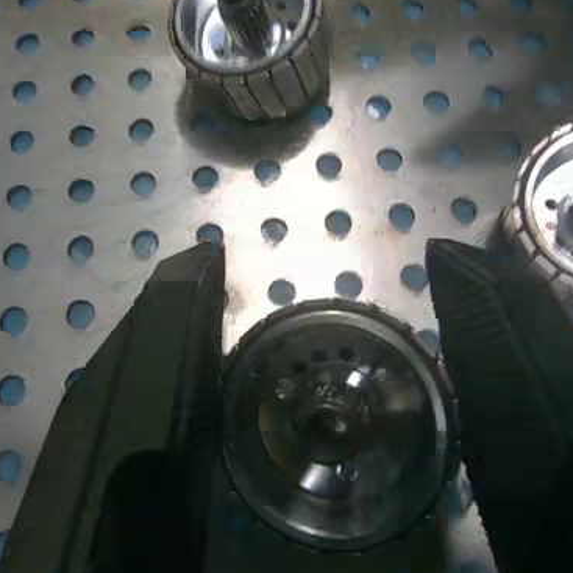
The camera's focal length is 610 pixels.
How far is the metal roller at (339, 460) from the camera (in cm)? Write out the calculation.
Physical size ≈ 4.0 cm
Endpoints: (339, 300), (339, 548)
Size in pixels = 548 - 300 = 248 px
Distance = focal length * physical size / size in pixels = 610 * 4.0 / 248 = 9.8 cm
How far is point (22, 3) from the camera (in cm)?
17.1
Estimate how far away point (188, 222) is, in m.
0.145
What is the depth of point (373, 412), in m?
0.097
